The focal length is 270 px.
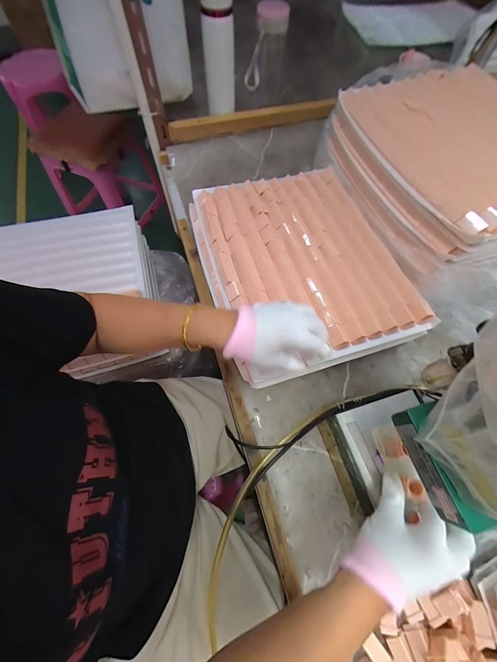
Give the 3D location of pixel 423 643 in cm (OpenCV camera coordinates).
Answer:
(19.1, 34.2, 29.2)

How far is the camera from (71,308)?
332mm

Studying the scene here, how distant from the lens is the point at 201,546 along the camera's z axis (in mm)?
421

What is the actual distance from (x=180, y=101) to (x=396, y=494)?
3.045ft

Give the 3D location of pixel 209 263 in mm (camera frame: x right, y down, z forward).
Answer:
(-70, -121, 479)

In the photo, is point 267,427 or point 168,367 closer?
point 267,427

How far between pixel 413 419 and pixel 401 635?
27.9cm

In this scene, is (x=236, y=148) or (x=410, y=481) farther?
(x=236, y=148)

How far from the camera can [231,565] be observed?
43.4cm

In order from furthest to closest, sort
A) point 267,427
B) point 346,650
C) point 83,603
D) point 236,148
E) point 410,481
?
point 236,148 > point 267,427 > point 410,481 > point 346,650 > point 83,603

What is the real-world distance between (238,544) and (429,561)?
12.18 inches

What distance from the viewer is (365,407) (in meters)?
0.38

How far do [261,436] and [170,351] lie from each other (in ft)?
1.13

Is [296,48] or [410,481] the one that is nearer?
[410,481]

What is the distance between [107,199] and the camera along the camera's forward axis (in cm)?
111.8

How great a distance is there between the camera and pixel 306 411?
42.1cm

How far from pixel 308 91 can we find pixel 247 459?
107.5 centimetres

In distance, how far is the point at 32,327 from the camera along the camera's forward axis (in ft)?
1.08

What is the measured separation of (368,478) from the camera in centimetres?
34.0

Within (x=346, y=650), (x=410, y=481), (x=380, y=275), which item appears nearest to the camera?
(x=346, y=650)

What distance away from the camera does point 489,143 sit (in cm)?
51.6

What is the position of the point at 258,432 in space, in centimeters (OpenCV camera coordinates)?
(1.5, 15.3, 40.4)

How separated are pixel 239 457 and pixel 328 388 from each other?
23.0 centimetres
